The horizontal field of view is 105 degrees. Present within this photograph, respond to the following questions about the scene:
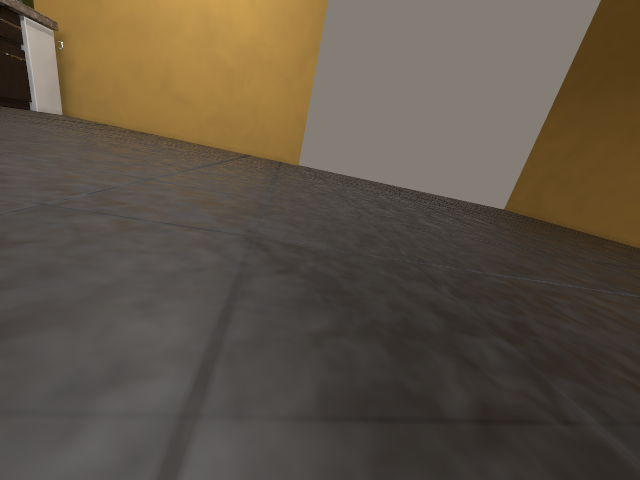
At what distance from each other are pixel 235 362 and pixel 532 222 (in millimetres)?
3656

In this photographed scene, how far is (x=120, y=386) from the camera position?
0.196 m

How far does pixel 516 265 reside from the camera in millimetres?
826

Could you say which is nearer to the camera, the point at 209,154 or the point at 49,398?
the point at 49,398

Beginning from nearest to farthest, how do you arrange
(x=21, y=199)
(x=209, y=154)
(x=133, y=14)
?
(x=21, y=199), (x=209, y=154), (x=133, y=14)

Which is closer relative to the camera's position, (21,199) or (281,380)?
(281,380)

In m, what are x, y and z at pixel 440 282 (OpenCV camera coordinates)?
(0.264, 0.093, 0.542)

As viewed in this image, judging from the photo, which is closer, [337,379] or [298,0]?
[337,379]

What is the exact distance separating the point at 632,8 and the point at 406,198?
3982mm

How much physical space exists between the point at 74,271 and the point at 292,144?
336.8 centimetres

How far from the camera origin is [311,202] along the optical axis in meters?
1.098

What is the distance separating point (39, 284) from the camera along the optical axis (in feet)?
0.920

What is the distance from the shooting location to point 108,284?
0.305m

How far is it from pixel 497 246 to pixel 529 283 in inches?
17.57

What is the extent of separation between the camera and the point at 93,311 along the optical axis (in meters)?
0.261

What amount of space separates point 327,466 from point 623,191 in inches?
176.07

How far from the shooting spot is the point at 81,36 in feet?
8.975

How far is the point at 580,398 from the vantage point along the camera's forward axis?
0.966 ft

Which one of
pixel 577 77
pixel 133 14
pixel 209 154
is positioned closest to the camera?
pixel 209 154

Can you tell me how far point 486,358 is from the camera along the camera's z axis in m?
0.327

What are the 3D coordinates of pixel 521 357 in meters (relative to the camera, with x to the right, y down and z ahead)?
(0.282, 0.165, 0.346)

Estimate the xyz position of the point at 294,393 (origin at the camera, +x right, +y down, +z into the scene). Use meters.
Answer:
(-0.023, 0.138, 0.222)

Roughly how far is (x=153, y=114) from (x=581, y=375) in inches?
159.51
